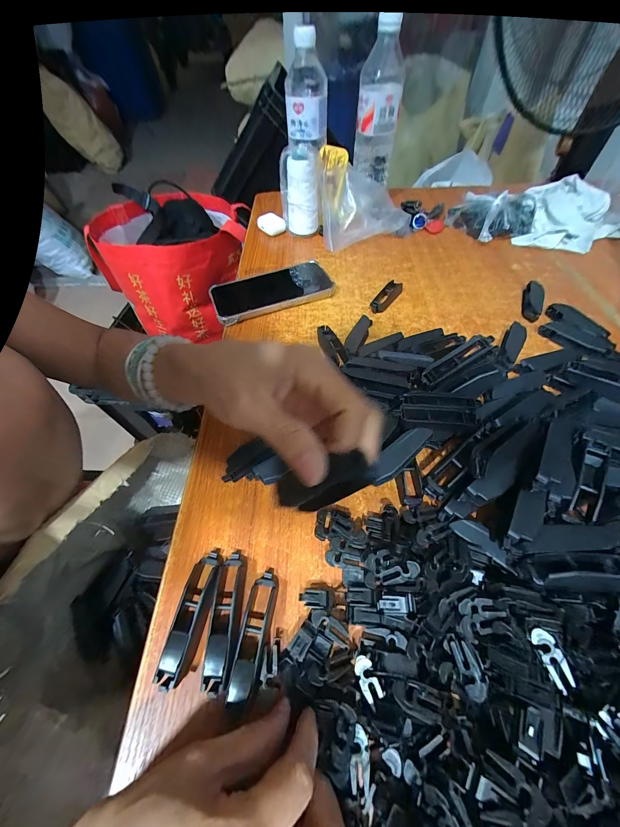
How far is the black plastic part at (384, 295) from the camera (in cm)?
38.3
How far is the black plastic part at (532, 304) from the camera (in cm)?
37.1
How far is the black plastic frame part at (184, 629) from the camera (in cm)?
19.1
